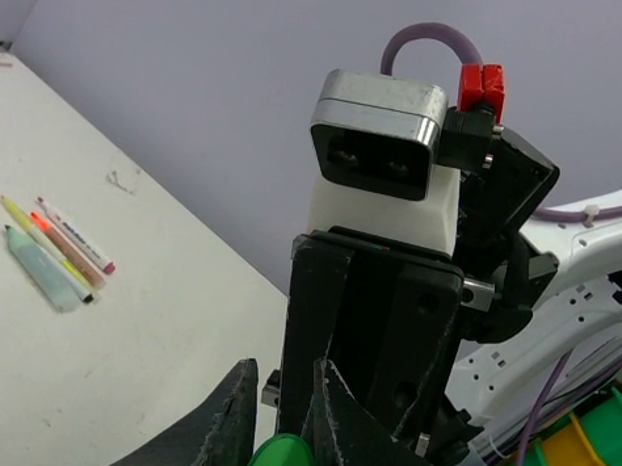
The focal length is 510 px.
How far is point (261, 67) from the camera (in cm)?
76.1
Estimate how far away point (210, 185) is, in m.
0.831
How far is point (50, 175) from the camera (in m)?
0.600
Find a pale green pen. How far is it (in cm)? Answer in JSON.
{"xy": [25, 250], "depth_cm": 46.9}
